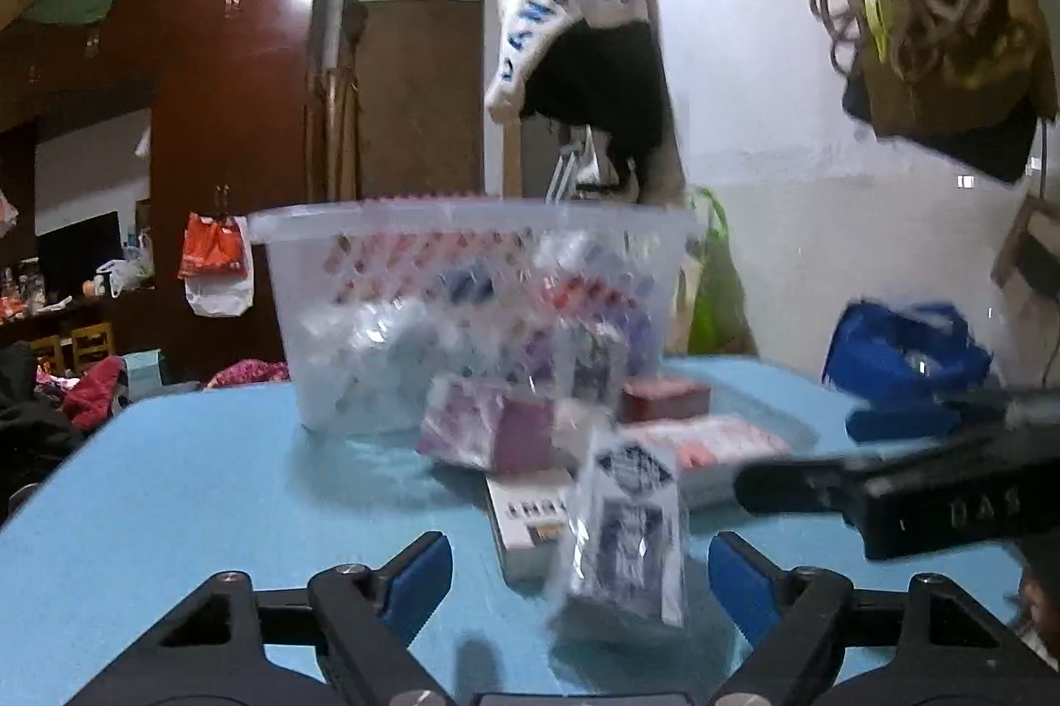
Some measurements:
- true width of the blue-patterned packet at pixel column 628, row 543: 3.6cm
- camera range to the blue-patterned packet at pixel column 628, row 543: 15.1cm
